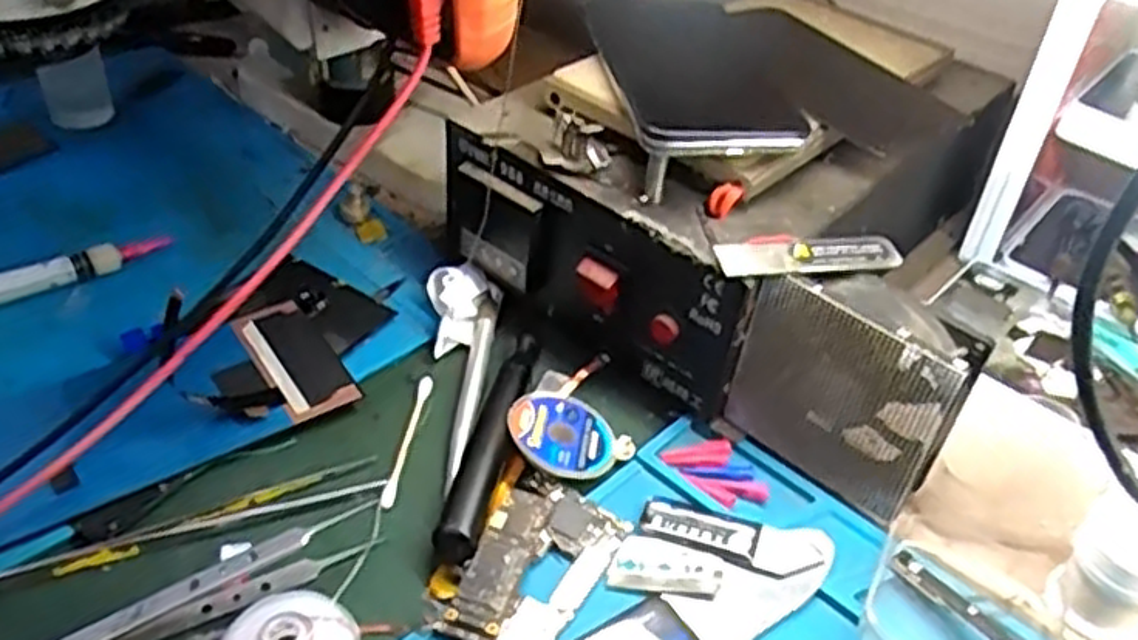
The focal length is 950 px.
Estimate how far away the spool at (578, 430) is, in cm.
39.0
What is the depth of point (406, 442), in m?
0.394
